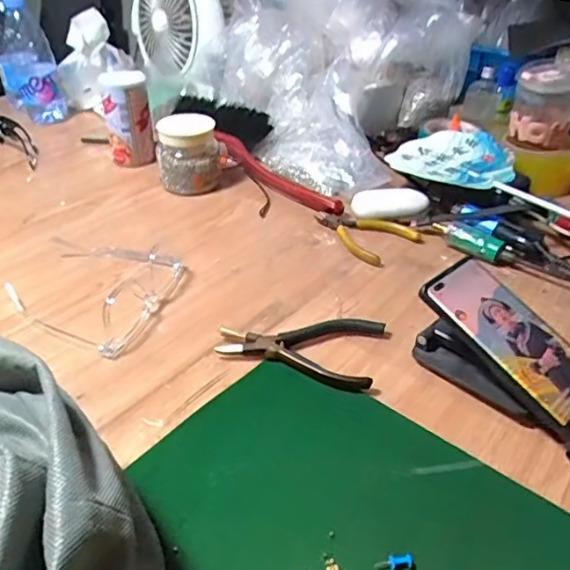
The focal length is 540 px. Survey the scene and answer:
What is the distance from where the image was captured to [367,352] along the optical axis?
0.460 m

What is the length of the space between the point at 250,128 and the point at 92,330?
44.8cm

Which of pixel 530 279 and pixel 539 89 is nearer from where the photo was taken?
pixel 530 279

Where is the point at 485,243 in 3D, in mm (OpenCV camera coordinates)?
(212, -44, 565)

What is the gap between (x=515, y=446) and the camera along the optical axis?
0.395 metres

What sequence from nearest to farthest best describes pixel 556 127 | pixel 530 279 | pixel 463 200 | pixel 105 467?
1. pixel 105 467
2. pixel 530 279
3. pixel 463 200
4. pixel 556 127

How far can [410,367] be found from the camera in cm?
45.1

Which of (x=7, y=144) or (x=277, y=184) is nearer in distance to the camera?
(x=277, y=184)

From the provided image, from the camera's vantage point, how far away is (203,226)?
65.9 cm

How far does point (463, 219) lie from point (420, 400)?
0.886 ft

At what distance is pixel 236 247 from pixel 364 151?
0.689ft

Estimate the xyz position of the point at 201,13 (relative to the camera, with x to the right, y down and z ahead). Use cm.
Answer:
(-13.9, -45.3, 89.4)

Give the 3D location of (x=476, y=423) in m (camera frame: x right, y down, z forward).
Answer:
(0.145, 0.105, 0.407)

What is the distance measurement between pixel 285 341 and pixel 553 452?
0.223 metres

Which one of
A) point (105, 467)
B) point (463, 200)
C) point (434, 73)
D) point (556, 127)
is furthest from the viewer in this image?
point (434, 73)

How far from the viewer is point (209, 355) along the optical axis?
1.522 feet

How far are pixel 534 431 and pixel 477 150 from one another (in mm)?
399

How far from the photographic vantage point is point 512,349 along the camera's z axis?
1.317 feet

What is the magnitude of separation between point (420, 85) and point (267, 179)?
13.38 inches

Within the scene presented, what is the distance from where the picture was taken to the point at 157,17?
3.173ft

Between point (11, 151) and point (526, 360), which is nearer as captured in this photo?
point (526, 360)

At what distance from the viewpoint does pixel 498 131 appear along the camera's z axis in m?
0.797

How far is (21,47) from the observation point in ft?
2.952
